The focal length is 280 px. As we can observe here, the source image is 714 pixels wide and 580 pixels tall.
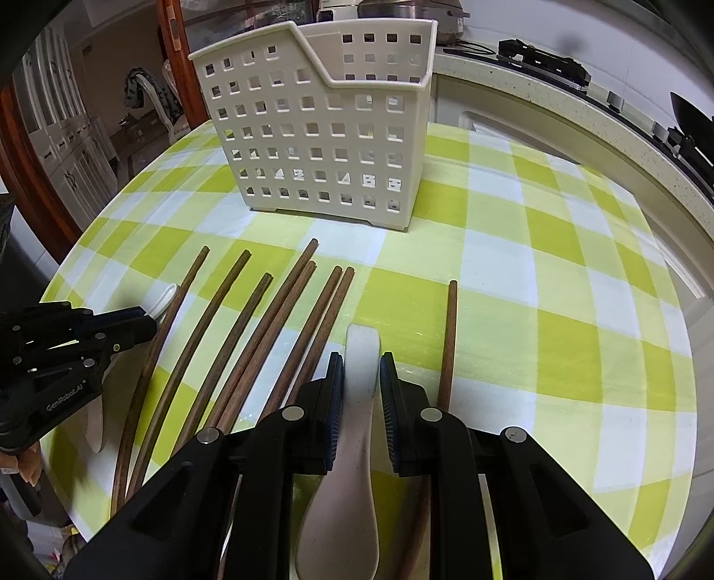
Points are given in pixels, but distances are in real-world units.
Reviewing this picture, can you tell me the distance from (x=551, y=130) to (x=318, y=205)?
40.2 centimetres

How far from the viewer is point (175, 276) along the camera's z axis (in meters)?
0.187

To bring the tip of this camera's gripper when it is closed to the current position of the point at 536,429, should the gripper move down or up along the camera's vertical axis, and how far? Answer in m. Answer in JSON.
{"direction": "down", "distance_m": 0.036}

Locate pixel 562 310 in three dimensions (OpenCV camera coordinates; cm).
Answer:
(13.9, 1.0, 15.2)

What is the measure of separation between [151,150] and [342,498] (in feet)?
14.353

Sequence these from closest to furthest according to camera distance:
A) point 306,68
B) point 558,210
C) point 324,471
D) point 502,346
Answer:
point 324,471 < point 306,68 < point 502,346 < point 558,210

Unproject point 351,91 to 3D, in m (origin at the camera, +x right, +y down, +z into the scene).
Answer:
(-0.004, -0.107, 0.116)

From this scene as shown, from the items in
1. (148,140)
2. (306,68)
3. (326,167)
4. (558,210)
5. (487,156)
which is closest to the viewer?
(306,68)

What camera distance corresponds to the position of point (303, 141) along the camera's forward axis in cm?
15.1

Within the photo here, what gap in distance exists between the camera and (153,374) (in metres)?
0.140

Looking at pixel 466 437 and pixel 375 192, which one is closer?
pixel 466 437

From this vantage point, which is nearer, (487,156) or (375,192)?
(375,192)

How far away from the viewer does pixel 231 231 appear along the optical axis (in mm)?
211

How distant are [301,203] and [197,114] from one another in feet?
3.476

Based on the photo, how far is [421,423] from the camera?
74 millimetres

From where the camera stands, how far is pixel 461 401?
127 millimetres

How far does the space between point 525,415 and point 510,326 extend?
0.055 metres

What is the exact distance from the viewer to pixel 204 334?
15.6 cm

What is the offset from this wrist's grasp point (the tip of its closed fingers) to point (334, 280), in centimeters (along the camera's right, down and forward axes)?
(-1.6, -4.5, 4.2)

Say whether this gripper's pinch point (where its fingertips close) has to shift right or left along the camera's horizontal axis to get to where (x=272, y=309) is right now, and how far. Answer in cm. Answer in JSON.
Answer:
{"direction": "left", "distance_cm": 5.3}

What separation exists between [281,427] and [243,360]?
8.4 centimetres

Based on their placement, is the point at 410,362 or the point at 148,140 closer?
the point at 410,362

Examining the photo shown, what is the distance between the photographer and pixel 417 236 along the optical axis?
19.3 cm

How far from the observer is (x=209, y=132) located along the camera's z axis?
1.267 feet

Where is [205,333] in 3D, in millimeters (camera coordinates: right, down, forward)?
(-98, 24, 156)

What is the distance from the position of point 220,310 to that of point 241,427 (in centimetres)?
7.8

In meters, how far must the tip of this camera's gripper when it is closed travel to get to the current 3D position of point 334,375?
0.030
